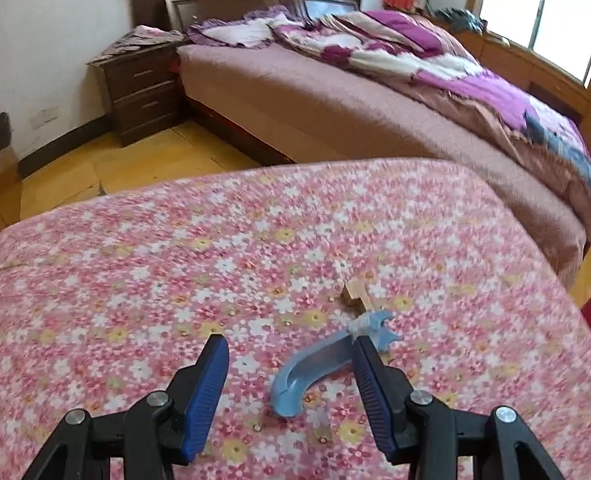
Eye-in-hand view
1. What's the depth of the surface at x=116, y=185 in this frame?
approximately 115.8 cm
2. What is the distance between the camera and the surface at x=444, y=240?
approximately 22.4 cm
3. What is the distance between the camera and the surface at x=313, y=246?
approximately 20.8 cm
